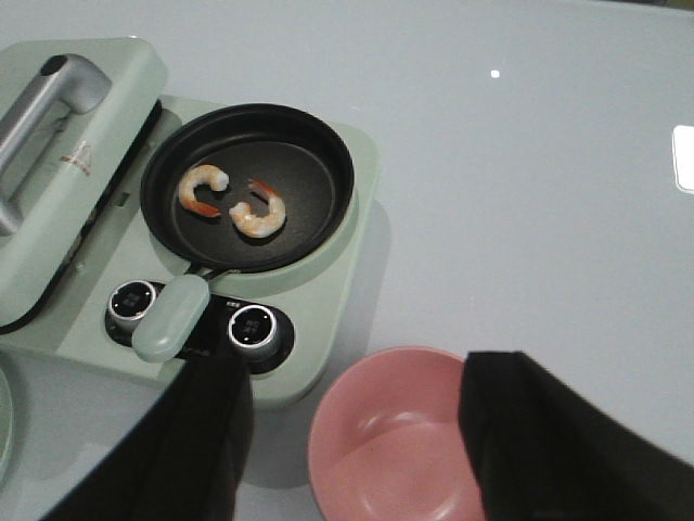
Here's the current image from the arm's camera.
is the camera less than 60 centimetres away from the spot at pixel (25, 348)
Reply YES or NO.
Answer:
YES
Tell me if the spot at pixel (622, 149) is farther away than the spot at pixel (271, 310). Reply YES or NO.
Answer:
YES
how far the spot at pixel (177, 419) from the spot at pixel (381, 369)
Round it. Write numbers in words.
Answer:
twenty-eight centimetres
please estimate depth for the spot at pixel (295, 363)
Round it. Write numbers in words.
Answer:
thirty-five centimetres
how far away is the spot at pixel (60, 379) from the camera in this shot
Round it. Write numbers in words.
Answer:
forty-one centimetres
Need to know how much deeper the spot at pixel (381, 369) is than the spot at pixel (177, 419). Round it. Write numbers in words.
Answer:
twenty-seven centimetres
